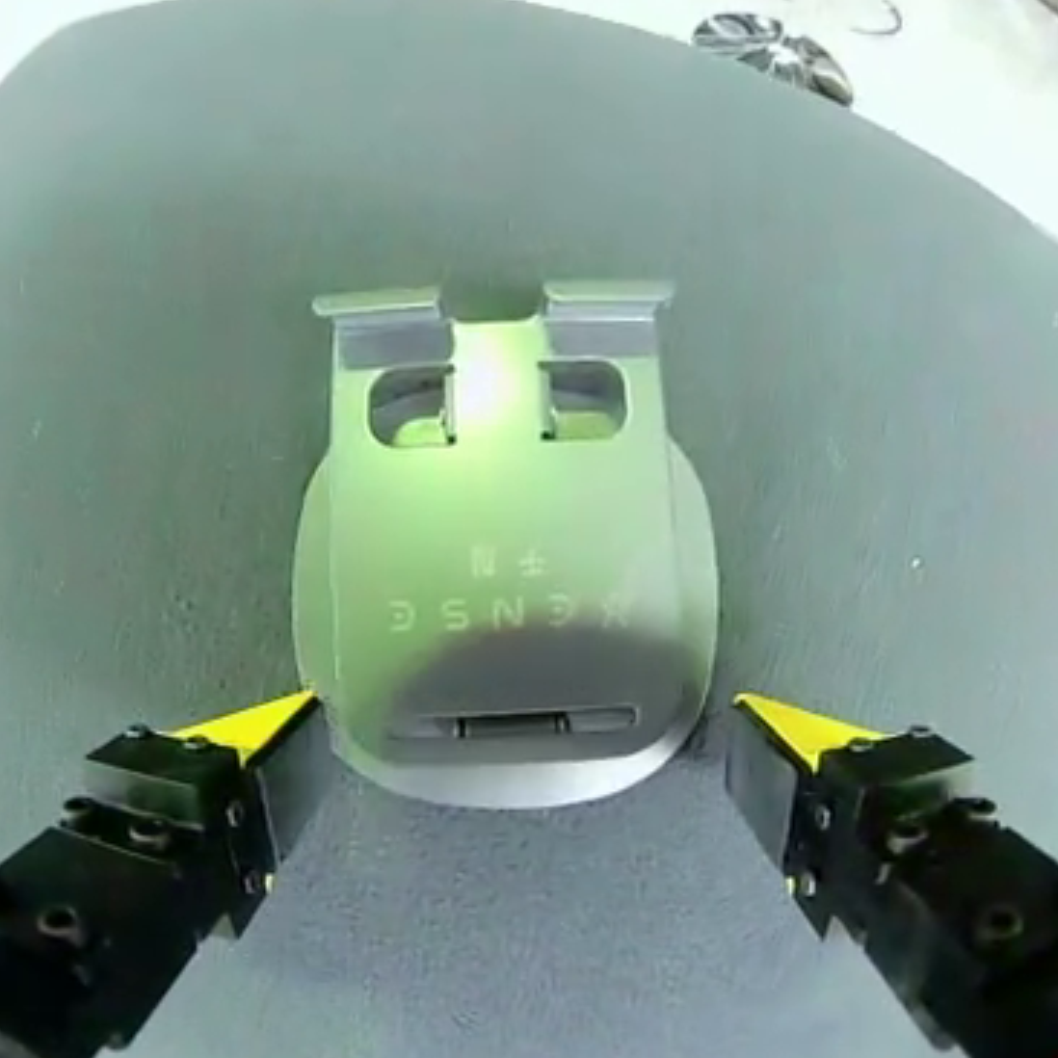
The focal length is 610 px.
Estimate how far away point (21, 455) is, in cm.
11.4
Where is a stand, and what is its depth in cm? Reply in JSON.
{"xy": [504, 544], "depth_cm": 9.9}
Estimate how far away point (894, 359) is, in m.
0.126
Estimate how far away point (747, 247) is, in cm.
12.8
